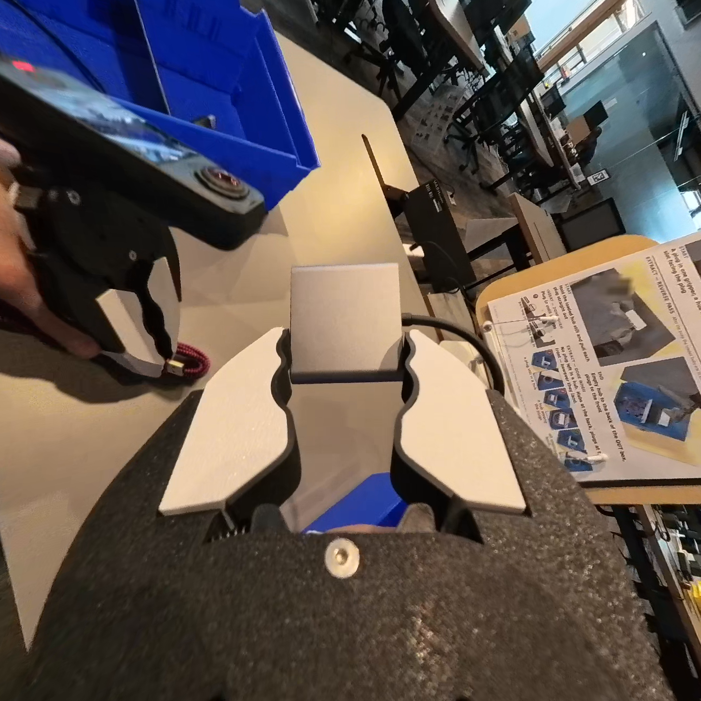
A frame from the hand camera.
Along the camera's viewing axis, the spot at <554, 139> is 172.2in out.
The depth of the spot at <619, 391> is 15.2in.
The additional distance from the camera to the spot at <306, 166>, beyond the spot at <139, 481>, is 11.0in.
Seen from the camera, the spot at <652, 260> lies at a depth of 14.9in.
